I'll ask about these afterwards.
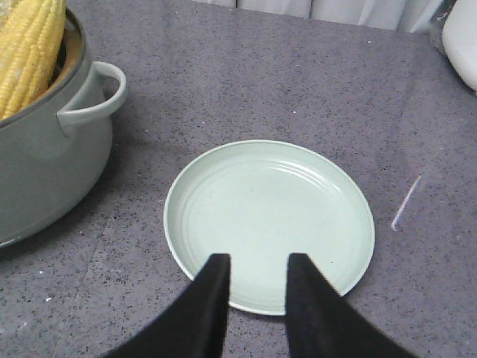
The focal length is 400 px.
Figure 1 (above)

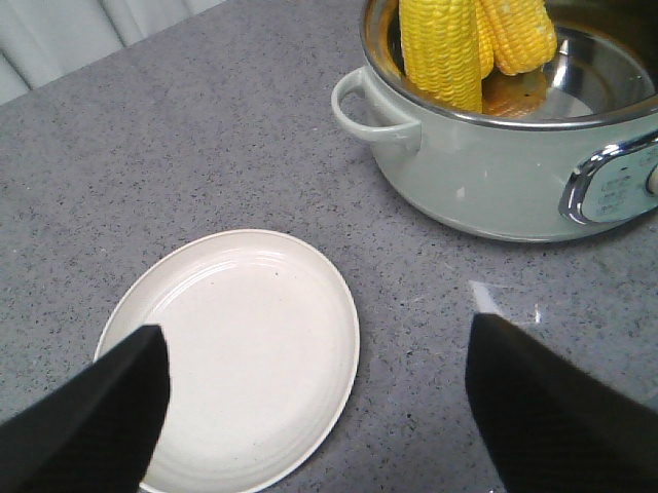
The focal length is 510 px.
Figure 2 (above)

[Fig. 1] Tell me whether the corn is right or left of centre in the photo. Left.
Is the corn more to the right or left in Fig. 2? Right.
